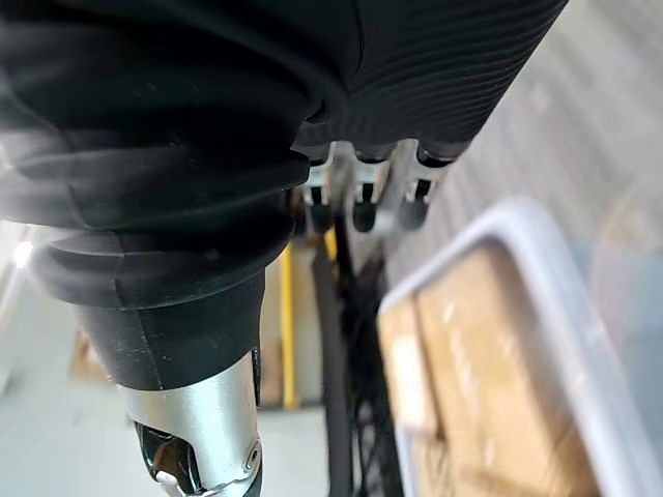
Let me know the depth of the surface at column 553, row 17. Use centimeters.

around 6.4 cm

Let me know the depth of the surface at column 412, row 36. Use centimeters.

around 5.6 cm

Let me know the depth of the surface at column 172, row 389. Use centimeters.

around 7.6 cm

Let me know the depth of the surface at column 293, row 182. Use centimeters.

around 6.8 cm

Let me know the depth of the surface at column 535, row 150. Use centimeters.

around 76.3 cm

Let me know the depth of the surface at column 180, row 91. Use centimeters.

around 4.5 cm

